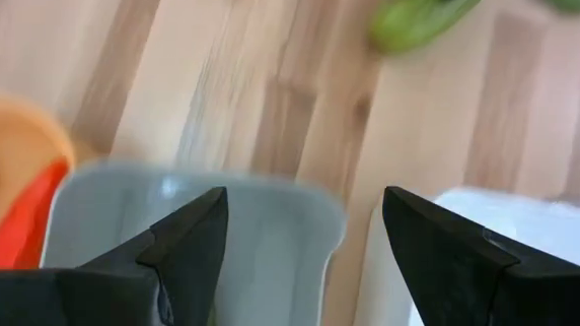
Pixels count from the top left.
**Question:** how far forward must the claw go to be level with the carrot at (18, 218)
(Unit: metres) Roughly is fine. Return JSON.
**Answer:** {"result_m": 0.07}

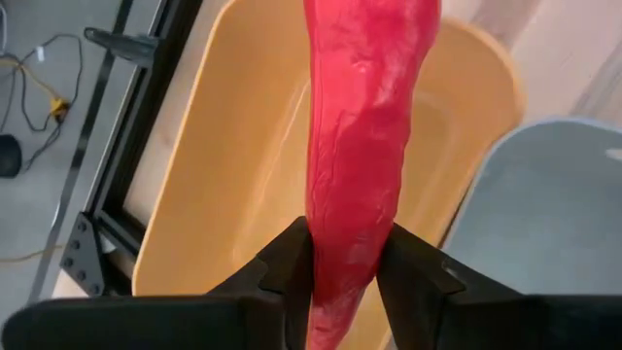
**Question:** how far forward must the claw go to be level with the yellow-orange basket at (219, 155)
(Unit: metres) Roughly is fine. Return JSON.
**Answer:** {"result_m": 0.09}

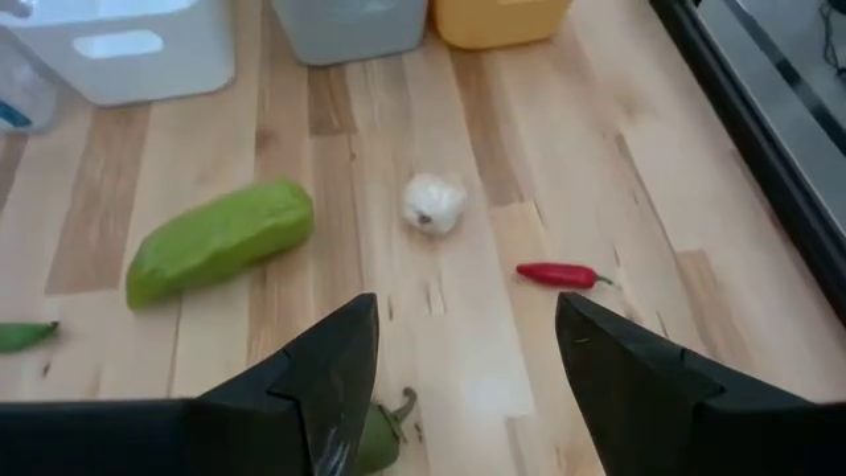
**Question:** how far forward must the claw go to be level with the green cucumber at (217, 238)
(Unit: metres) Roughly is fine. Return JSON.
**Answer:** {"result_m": 0.15}

